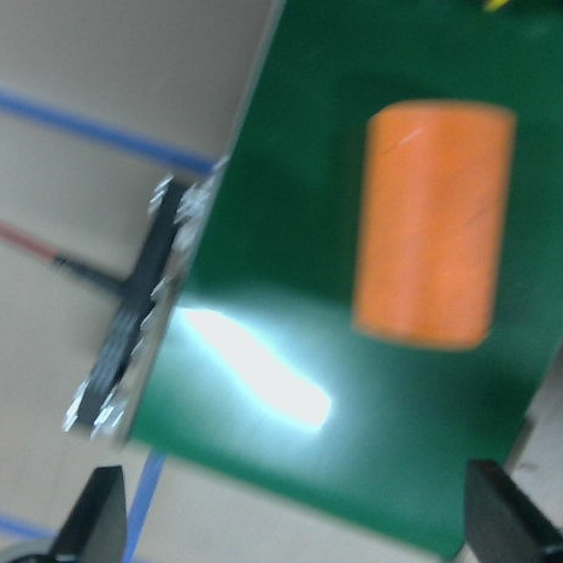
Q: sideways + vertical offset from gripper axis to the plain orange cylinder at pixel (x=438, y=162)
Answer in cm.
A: right by 5.4, up by 9.3
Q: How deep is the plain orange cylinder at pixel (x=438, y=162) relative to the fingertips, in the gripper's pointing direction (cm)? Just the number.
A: 4.6
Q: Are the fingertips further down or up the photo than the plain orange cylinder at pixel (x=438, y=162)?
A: down
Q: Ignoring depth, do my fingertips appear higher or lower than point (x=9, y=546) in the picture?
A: higher
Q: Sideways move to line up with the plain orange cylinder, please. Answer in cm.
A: right by 5.4
